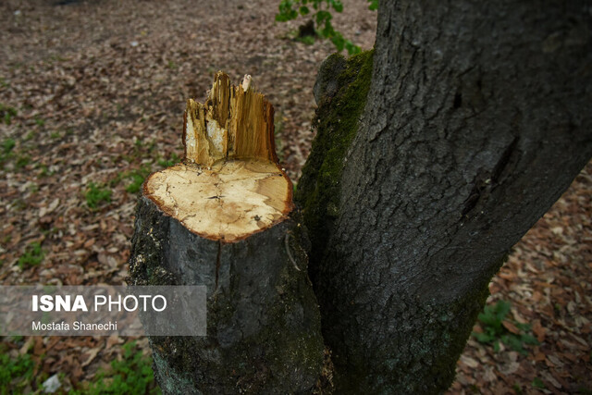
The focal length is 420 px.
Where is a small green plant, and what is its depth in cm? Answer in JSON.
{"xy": [501, 329], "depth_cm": 125.0}
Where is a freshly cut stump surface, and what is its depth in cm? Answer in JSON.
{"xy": [222, 196], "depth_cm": 64.9}
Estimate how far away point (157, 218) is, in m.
0.61
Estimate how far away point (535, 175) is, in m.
0.47
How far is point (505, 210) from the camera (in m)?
0.51
